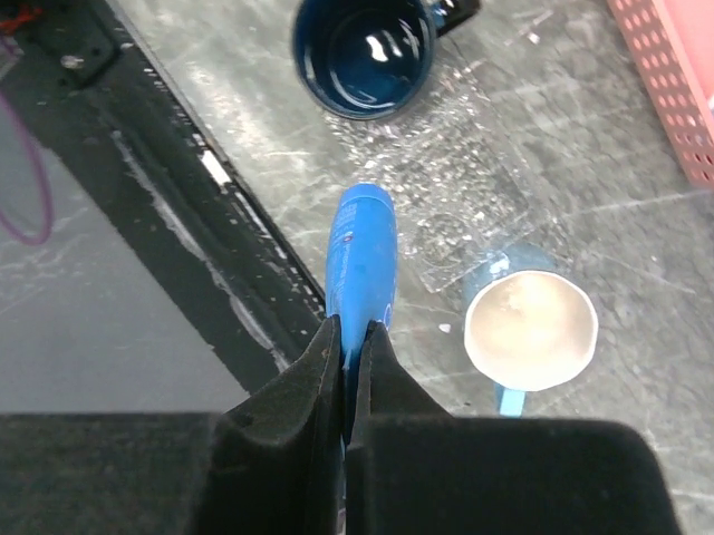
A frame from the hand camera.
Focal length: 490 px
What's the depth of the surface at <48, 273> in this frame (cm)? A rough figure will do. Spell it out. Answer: forty-seven centimetres
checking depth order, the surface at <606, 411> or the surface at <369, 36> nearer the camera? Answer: the surface at <369, 36>
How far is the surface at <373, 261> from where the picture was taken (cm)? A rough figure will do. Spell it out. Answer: seventeen centimetres
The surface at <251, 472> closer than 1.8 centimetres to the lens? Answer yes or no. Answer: no
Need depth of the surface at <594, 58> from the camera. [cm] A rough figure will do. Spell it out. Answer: thirty-five centimetres
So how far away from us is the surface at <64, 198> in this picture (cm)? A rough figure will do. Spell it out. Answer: forty-four centimetres
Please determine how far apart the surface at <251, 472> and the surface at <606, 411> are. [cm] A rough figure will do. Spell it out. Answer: forty-seven centimetres
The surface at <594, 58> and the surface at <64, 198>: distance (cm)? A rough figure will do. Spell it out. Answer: forty-six centimetres
